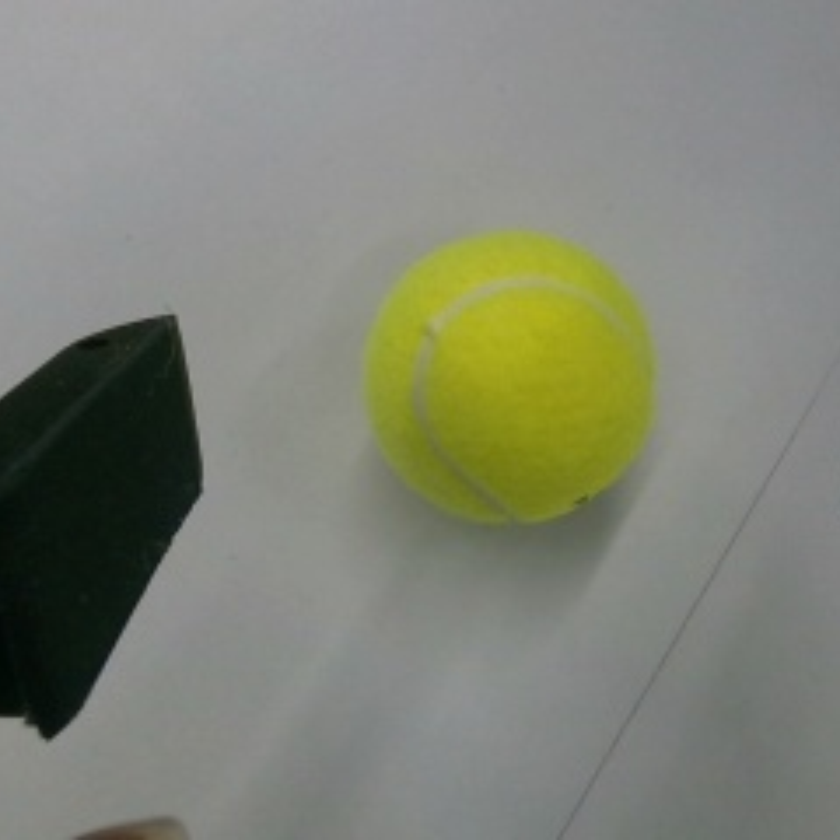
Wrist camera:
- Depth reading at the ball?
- 5.7 inches
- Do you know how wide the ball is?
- 2.4 inches
